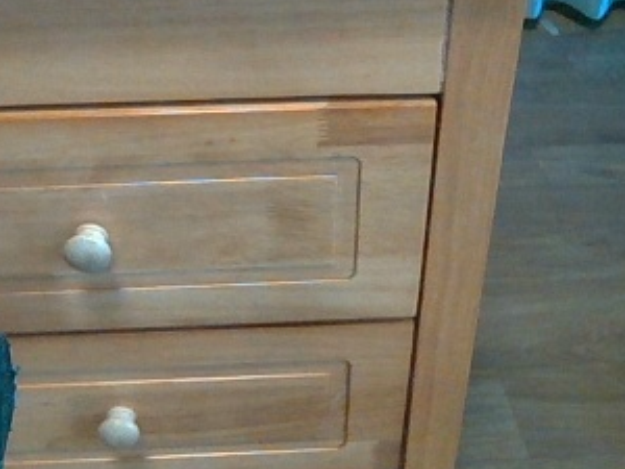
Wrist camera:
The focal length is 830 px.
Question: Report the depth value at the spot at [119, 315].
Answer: 49.0 centimetres

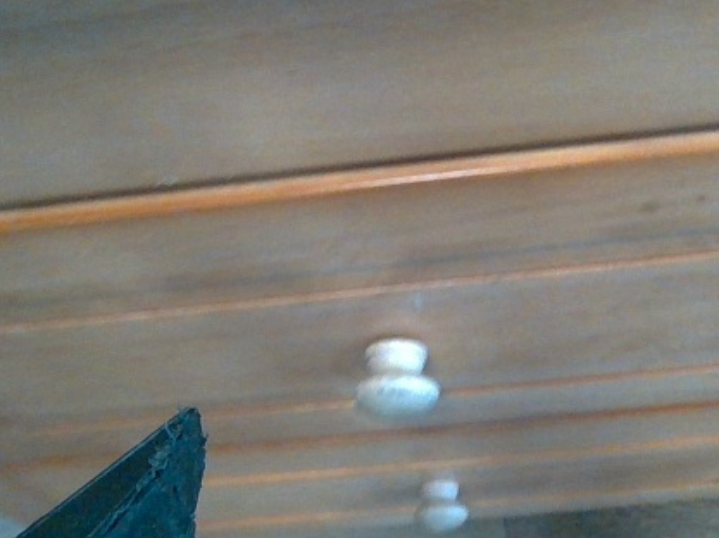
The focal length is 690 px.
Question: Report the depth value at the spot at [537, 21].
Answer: 11.4 centimetres

